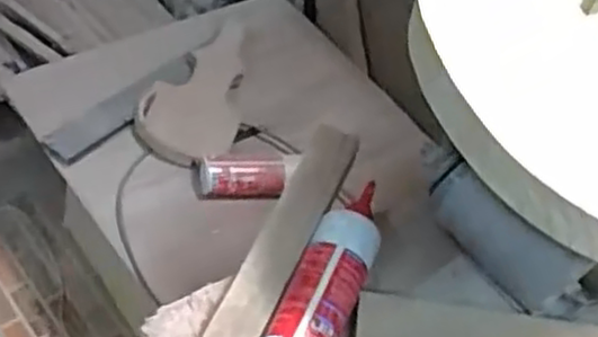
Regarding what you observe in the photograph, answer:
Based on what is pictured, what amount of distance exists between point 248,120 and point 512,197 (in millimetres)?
922

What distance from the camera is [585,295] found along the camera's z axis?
2.691 ft

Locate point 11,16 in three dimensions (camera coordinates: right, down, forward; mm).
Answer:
(-560, -294, 1534)

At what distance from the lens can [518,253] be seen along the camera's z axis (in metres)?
0.55

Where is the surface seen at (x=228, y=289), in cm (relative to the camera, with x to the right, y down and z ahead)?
(-7.1, 12.0, 77.3)

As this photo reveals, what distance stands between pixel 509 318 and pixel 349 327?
0.16m

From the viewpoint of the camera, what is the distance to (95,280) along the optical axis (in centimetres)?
157.2

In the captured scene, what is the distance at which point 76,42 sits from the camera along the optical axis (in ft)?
5.18

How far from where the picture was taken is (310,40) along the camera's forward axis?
1.61m

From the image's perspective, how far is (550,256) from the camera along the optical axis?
0.55 meters

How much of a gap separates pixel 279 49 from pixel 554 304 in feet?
2.90

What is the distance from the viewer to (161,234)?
4.154 ft

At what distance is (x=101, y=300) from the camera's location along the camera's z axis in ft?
5.10

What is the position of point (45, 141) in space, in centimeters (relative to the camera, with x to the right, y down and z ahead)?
(-41.9, -4.4, 128.9)

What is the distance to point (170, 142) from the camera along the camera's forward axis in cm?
134.9

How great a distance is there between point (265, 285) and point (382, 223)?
0.16 m
